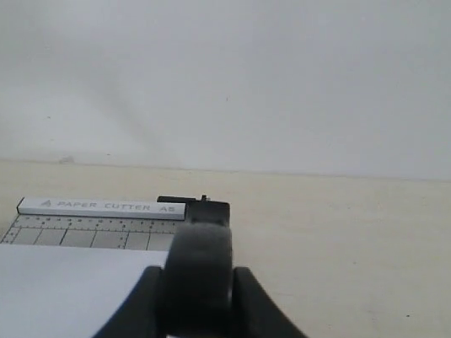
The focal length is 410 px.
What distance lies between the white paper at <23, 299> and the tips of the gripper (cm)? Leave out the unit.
24.5
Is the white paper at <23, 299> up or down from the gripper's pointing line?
down
